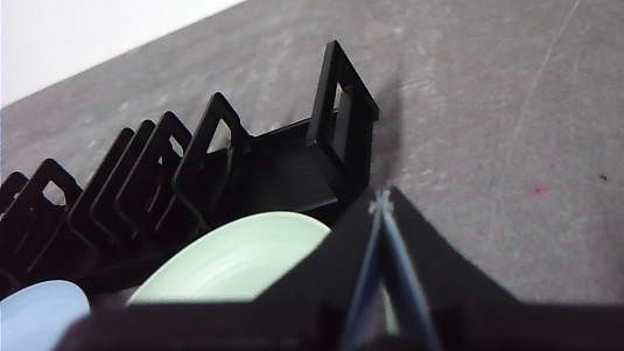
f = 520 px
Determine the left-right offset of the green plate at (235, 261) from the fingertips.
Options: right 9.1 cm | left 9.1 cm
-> left 9.1 cm
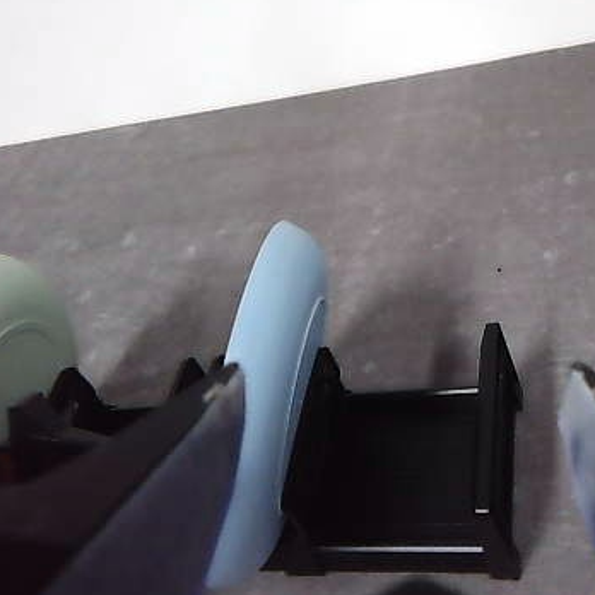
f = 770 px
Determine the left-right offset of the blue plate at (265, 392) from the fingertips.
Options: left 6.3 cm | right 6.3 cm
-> left 6.3 cm
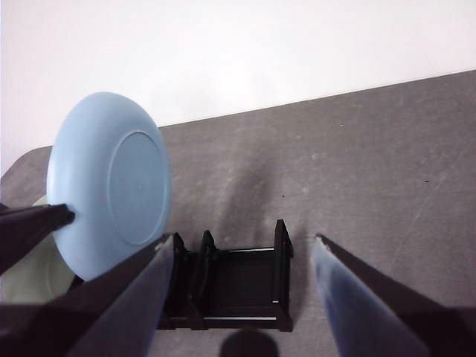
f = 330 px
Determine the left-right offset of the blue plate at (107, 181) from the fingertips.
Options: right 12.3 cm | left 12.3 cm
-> left 12.3 cm
